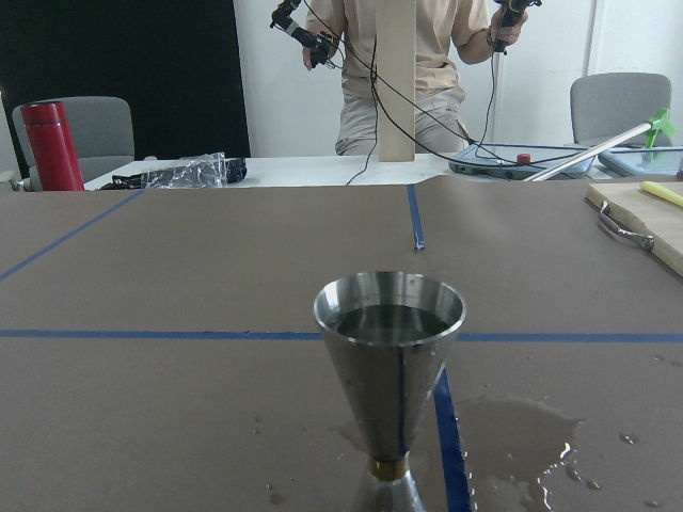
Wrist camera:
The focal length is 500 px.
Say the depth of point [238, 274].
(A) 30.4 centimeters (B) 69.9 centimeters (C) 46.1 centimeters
(C)
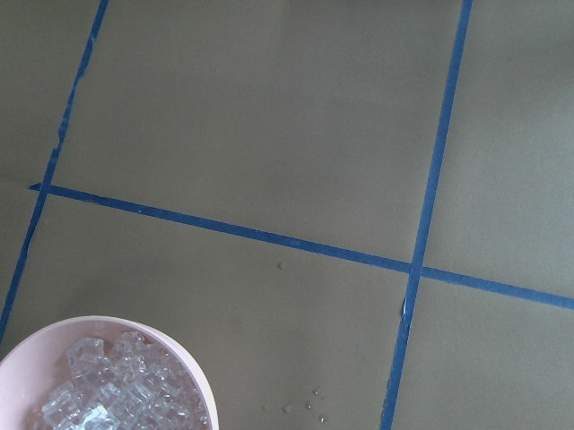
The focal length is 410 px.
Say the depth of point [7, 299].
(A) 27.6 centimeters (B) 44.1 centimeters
(B)
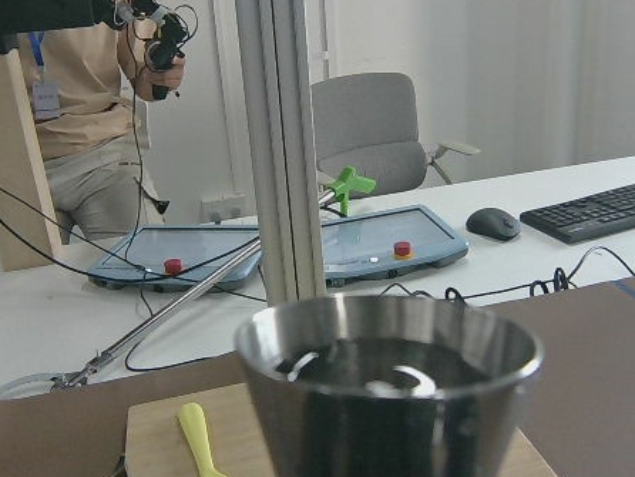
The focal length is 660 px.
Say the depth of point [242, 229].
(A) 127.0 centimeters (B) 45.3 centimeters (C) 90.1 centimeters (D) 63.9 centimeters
(A)
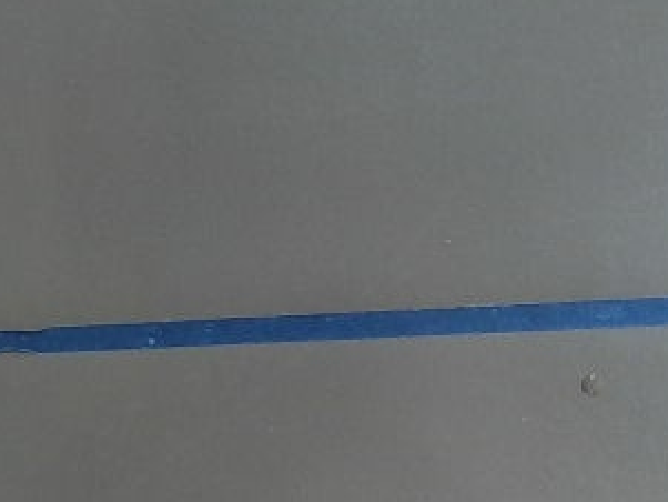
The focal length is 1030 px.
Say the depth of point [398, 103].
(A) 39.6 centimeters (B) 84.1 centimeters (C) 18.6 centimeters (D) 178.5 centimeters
(A)
